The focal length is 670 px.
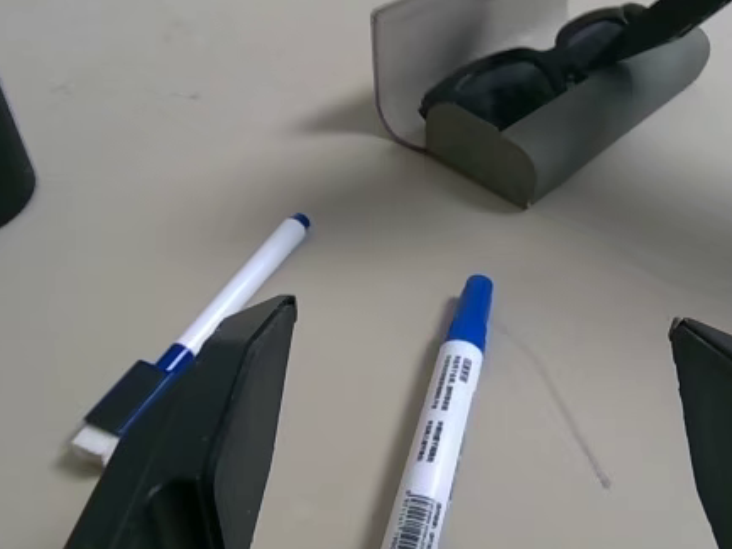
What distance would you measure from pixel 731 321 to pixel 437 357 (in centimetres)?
11.0

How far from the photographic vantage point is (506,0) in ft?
1.101

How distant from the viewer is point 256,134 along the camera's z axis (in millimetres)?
319

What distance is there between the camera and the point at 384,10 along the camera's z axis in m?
0.281

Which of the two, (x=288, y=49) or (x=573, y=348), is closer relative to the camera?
(x=573, y=348)

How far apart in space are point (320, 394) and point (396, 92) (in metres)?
0.155

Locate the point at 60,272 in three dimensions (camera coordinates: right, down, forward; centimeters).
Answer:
(-11.4, 0.0, 26.1)

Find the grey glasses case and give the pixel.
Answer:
(611, 108)

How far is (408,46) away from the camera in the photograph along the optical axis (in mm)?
300

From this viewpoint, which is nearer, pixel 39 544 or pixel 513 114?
pixel 39 544

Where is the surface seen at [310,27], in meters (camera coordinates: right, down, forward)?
(-0.031, -0.140, 0.389)

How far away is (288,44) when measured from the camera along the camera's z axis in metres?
0.375

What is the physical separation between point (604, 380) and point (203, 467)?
168 millimetres

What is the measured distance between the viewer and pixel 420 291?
0.247 meters

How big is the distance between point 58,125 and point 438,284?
20.2 cm

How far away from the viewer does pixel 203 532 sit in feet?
0.267

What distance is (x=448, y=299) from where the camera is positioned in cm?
24.4
